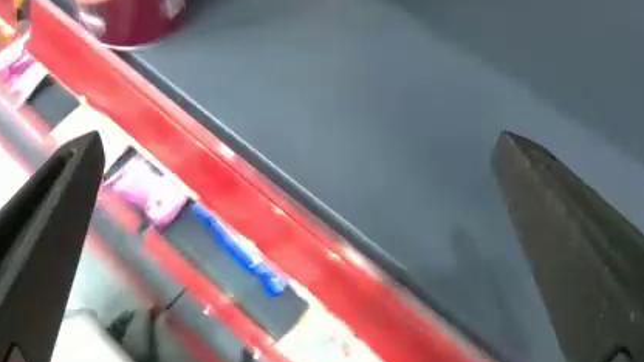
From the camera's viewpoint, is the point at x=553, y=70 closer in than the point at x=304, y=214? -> No.
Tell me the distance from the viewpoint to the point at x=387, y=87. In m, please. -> Approximately 0.295 m.
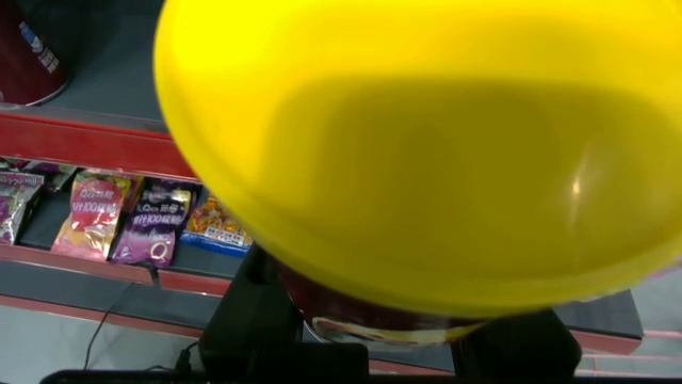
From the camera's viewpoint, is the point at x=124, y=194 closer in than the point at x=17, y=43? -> No.
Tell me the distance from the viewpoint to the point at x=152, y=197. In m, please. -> Approximately 0.704 m.
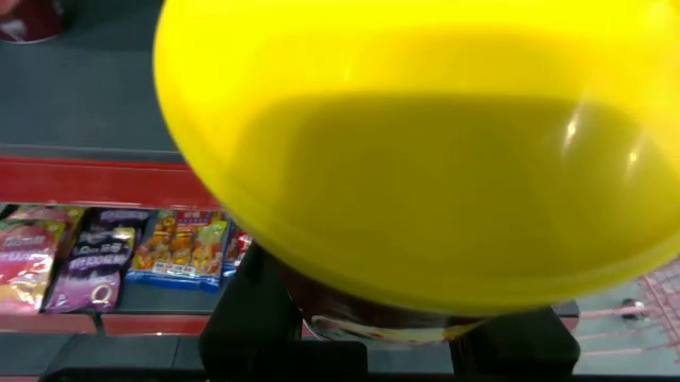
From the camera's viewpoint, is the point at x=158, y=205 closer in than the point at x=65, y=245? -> Yes.
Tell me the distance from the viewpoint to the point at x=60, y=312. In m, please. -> Approximately 0.592 m.
